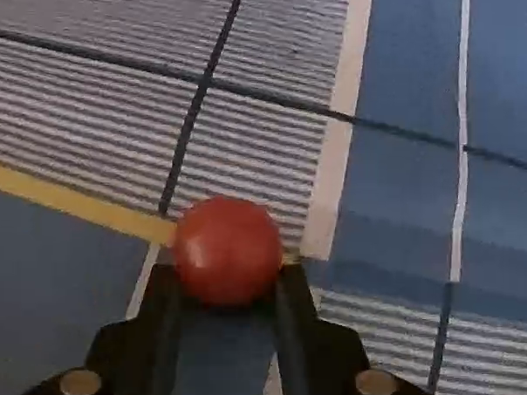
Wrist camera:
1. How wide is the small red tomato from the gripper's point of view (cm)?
2.4
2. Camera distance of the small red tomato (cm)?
11.3
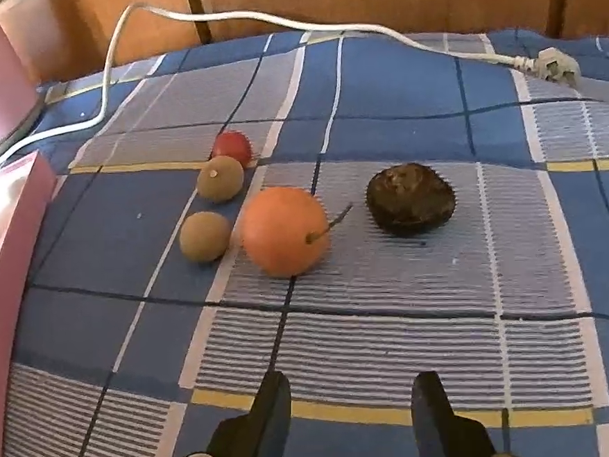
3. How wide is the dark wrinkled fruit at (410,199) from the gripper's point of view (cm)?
4.2
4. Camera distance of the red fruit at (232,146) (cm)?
24.7
